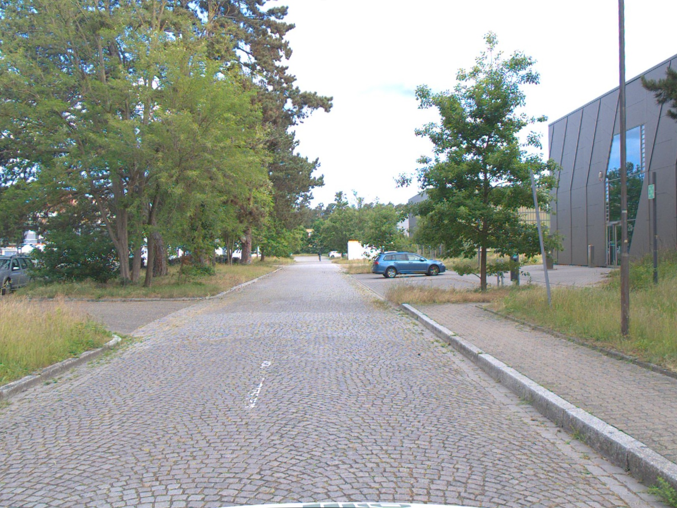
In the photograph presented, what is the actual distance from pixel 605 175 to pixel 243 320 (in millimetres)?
31991

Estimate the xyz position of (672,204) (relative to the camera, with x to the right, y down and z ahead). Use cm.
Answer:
(1629, -233, 3381)

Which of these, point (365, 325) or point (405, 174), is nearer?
point (365, 325)

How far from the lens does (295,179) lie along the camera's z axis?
57016 millimetres

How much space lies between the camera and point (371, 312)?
58.1ft

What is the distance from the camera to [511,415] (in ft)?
22.4

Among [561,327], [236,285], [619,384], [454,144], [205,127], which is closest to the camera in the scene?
[619,384]

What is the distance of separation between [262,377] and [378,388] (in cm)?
150

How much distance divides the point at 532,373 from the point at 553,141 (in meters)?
44.5

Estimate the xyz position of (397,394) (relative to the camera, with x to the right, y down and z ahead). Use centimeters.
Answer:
(64, 148, 758)

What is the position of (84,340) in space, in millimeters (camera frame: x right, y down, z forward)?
(-4292, 1403, 11442)

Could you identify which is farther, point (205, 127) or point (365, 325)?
point (205, 127)

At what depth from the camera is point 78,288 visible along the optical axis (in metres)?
23.9

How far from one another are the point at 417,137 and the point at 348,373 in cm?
1500

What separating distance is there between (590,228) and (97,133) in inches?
1246

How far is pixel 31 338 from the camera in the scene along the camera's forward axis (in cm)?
1010

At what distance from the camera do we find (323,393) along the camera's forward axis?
7396 mm

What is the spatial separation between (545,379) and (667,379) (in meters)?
1.27

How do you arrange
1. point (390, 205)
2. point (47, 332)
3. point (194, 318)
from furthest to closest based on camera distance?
point (390, 205)
point (194, 318)
point (47, 332)

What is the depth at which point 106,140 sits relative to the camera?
890 inches

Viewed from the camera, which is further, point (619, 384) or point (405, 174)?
point (405, 174)

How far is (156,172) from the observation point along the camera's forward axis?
2224cm

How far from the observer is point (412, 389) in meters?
7.90
